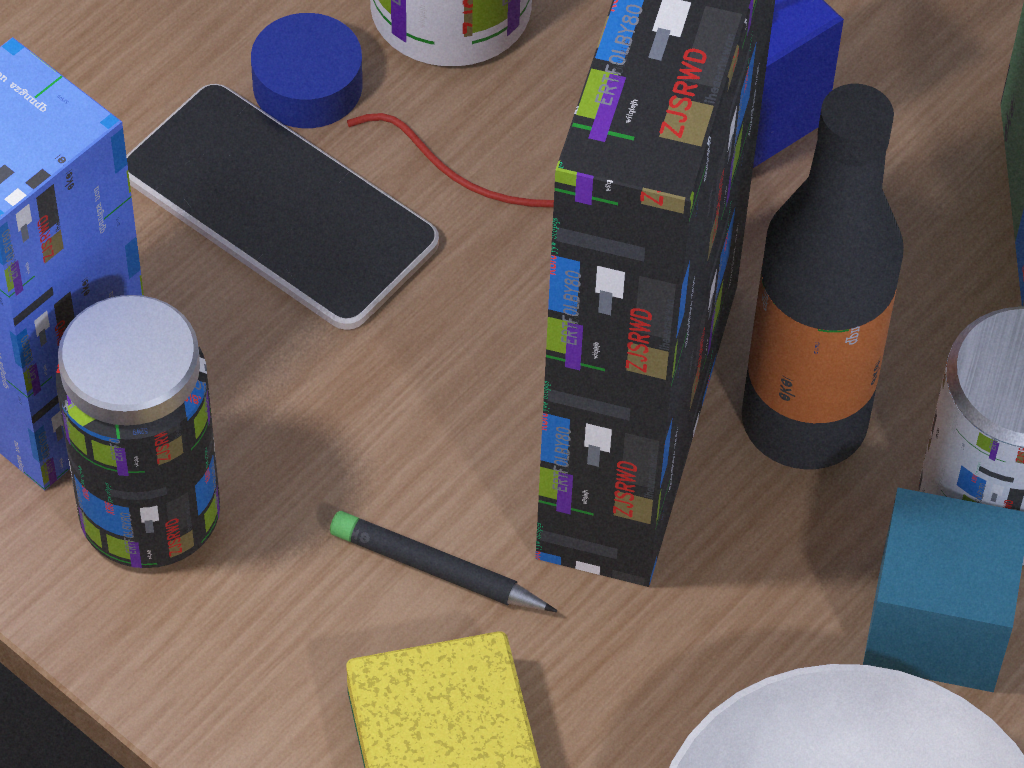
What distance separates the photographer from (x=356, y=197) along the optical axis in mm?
1630

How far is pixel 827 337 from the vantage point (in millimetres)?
1468

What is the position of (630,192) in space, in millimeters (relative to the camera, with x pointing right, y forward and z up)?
(45, 1282, 73)

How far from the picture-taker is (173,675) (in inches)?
58.78

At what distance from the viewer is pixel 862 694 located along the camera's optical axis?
4.781 ft

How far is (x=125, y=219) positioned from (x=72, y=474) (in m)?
0.12

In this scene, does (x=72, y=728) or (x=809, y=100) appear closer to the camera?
(x=809, y=100)

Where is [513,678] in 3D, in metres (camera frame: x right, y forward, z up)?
(0.001, 1.465, -0.129)

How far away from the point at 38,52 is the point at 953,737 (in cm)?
58.4

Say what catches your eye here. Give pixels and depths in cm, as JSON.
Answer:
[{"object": "phone", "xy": [281, 206], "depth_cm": 162.6}, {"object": "block", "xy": [946, 589], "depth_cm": 145.7}]

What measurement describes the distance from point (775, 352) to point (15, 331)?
33.5 centimetres

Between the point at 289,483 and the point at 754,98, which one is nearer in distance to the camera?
the point at 754,98

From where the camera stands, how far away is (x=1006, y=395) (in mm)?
1452

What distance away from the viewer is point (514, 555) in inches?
60.26

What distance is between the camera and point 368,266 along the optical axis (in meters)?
1.61

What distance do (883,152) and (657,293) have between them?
0.13 meters

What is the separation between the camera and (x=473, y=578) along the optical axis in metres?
1.51

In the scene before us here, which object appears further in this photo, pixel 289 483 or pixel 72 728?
pixel 72 728
